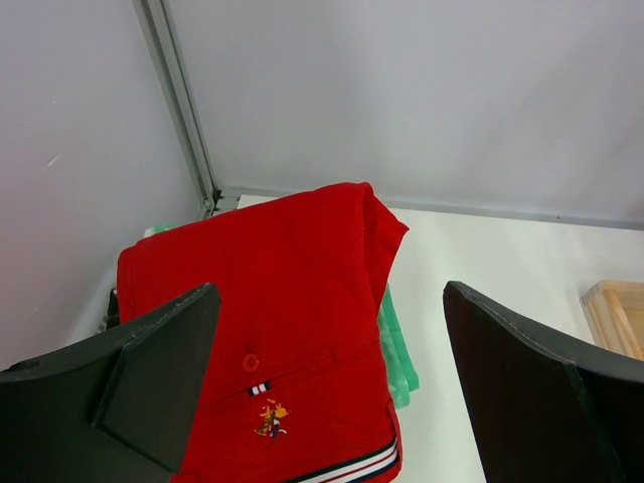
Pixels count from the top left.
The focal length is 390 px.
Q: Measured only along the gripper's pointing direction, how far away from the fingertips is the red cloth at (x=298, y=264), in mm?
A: 120 mm forward.
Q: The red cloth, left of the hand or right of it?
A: Pretty sure it's left.
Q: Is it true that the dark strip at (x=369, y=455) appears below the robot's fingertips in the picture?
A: Yes.
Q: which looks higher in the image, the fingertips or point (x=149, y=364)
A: In the image, the fingertips appear higher than point (x=149, y=364).
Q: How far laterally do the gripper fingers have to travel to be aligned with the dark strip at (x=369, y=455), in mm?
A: Maybe 31 mm right.
